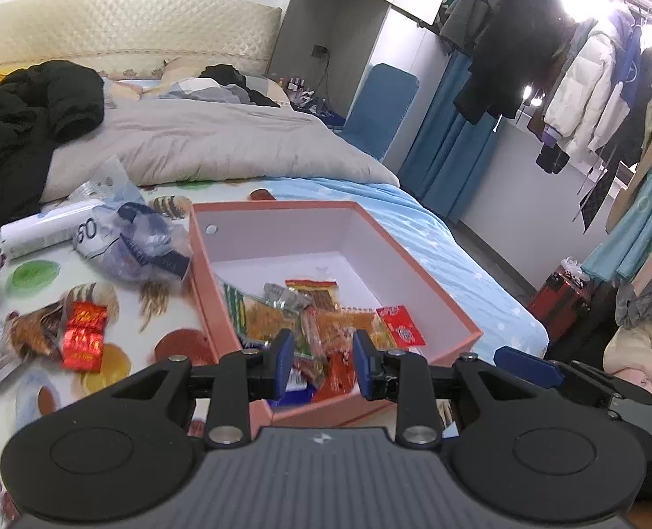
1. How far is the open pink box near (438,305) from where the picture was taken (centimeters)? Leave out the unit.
46.0
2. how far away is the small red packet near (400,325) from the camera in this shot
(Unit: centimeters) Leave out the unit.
47.6
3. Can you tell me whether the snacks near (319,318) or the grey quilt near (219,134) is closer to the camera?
snacks
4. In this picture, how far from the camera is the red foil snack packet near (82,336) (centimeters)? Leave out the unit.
33.2
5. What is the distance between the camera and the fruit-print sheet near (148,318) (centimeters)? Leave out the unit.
40.7
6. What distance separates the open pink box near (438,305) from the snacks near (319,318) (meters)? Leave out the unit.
0.174
